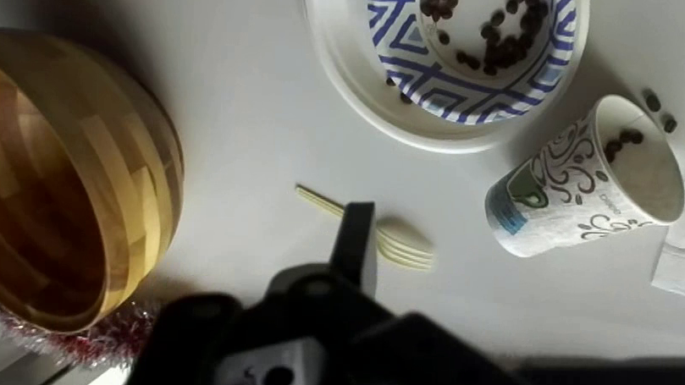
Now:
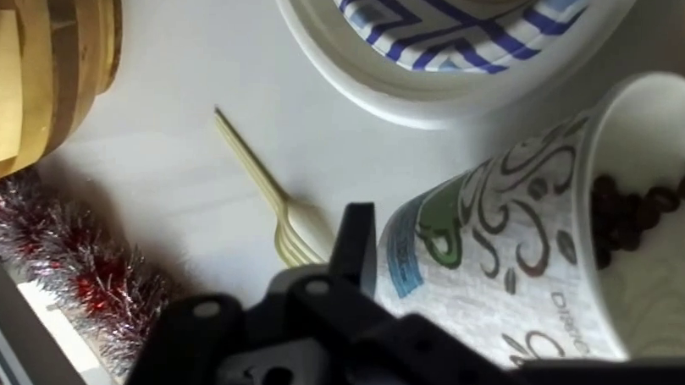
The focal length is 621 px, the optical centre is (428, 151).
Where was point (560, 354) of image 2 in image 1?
[607, 221]
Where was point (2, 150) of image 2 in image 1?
[149, 264]
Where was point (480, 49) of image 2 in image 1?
[514, 106]
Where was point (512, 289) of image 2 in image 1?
[580, 202]
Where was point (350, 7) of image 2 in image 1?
[425, 102]
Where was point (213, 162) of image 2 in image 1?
[303, 222]
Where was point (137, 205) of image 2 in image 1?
[225, 279]
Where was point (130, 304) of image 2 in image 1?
hidden
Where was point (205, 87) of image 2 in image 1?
[284, 174]
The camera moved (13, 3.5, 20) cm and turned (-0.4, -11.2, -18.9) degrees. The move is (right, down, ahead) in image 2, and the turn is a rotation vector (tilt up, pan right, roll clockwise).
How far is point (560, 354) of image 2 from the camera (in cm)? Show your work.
Same point in image 1: (607, 221)
Lens distortion: small
Without the rotation = (607, 221) rotated by (0.4, 11.2, 18.9) degrees = (710, 301)
Shift in x = 710 − 560 = 150 px
Pixels from centre = 710 − 428 = 282 px
Depth = (focal length × move right − pixels from centre × move ahead) / shift = (621 × 13 − 282 × 20) / 150 = (8073 − 5640) / 150 = 2433 / 150 = 16.2 cm
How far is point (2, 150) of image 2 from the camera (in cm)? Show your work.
Same point in image 1: (149, 264)
Lens distortion: small
Without the rotation = (149, 264) rotated by (0.4, 11.2, 18.9) degrees = (264, 181)
Shift in x = 264 − 2 = 262 px
Pixels from centre = 264 − 428 = -164 px
Depth = (focal length × move right − pixels from centre × move ahead) / shift = (621 × 13 − (-164) × 20) / 262 = (8073 − (-3280)) / 262 = 11353 / 262 = 43.3 cm
